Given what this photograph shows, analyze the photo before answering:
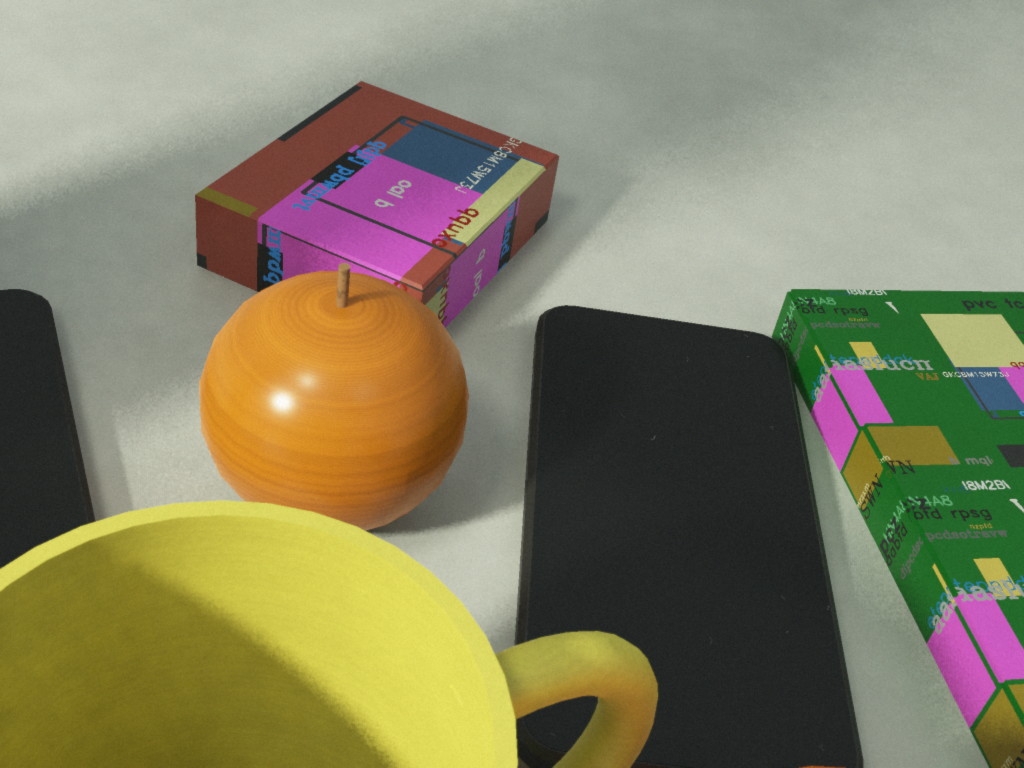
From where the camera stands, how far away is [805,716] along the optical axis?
265mm

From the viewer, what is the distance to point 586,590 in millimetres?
283

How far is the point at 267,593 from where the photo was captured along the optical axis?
0.650 feet

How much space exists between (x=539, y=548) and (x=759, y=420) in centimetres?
8.1

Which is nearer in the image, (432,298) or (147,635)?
(147,635)

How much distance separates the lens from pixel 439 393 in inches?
10.69

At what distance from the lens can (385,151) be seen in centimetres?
38.0

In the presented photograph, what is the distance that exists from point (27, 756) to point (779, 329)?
0.816 ft

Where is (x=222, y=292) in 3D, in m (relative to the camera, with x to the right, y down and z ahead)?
(-0.083, -0.026, 0.359)

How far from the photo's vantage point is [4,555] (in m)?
0.267

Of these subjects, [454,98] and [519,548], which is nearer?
[519,548]

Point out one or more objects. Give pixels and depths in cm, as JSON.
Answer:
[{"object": "phone", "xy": [681, 541], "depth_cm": 29.8}]

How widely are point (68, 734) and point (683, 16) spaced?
0.437m

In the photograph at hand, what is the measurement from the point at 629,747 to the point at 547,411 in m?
0.128

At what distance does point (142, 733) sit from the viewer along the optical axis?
0.215m

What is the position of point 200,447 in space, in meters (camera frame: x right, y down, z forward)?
(-0.077, 0.016, 0.311)

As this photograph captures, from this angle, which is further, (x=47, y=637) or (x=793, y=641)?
(x=793, y=641)

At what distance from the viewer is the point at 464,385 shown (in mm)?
284
